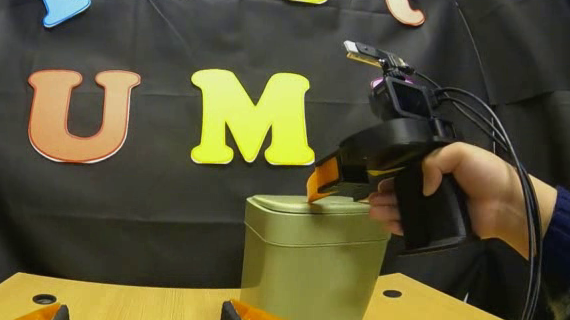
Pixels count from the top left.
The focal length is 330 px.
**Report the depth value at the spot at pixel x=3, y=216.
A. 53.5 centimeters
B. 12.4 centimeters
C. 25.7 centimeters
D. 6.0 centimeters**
A.

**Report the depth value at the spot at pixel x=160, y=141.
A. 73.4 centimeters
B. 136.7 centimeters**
A.

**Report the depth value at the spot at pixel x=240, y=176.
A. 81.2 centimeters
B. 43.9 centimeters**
A.

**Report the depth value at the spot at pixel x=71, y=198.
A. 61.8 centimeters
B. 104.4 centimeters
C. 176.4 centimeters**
A.

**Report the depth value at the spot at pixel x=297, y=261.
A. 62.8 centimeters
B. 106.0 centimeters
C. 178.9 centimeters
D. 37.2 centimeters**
D.

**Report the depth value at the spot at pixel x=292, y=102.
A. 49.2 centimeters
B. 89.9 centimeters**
B.

